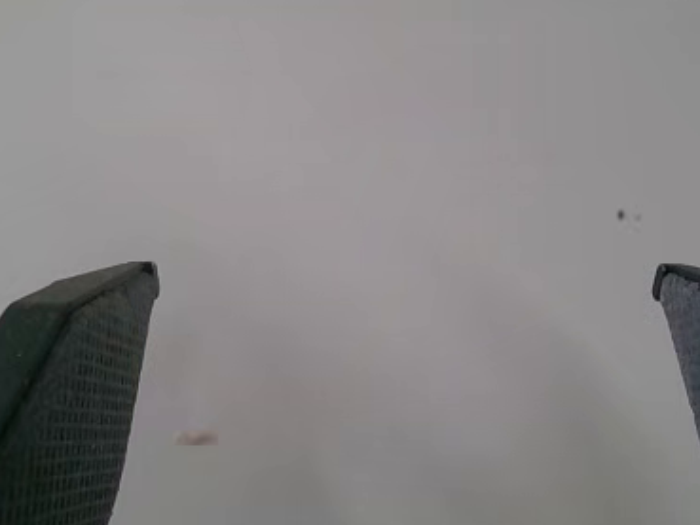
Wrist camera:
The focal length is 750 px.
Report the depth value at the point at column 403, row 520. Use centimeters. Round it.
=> 12 centimeters
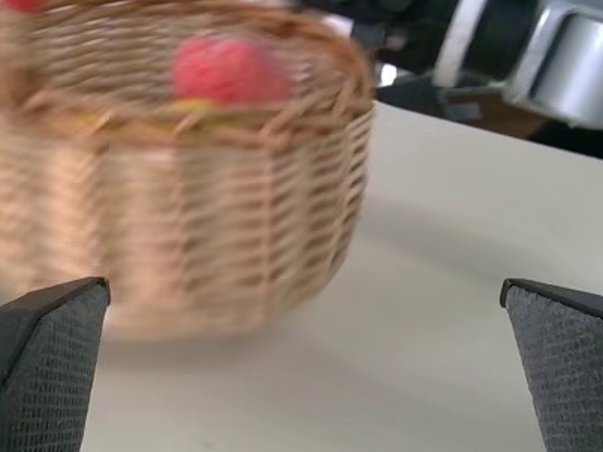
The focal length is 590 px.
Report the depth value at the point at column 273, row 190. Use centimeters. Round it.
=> 23 centimeters
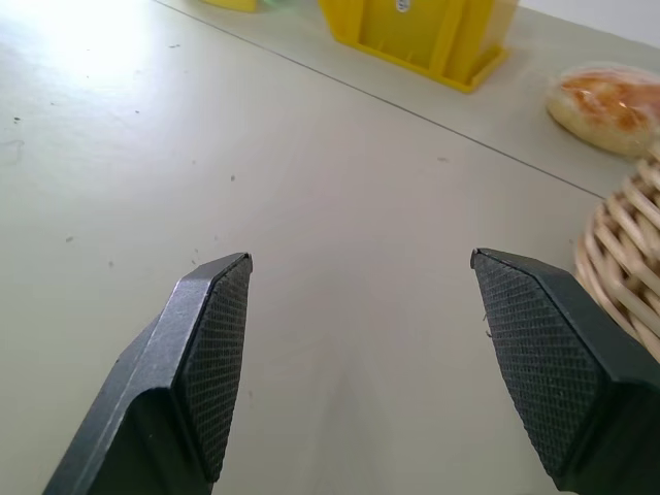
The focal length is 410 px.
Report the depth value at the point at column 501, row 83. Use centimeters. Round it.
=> 37 centimeters
